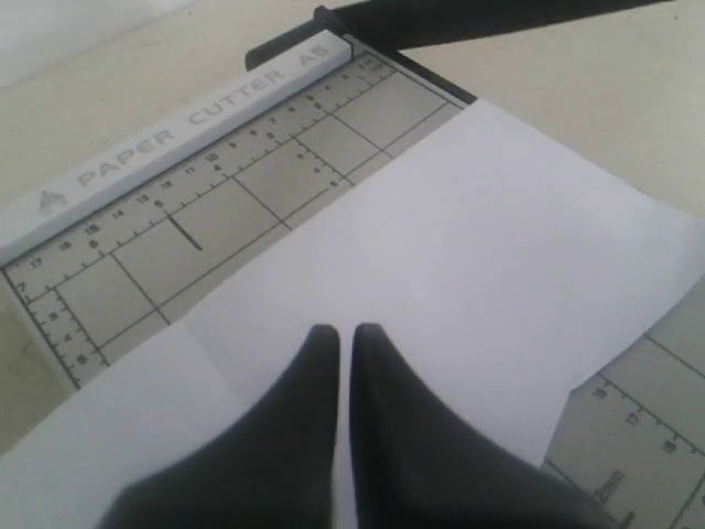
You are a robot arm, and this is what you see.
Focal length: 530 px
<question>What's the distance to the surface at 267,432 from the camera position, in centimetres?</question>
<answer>7</answer>
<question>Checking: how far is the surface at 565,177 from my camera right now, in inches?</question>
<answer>8</answer>
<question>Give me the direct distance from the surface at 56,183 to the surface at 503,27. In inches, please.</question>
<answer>7</answer>
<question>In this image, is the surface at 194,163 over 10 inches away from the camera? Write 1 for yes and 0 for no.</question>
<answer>0</answer>
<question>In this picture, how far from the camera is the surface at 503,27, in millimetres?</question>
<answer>188</answer>
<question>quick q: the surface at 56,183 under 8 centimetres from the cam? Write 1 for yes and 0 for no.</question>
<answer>0</answer>
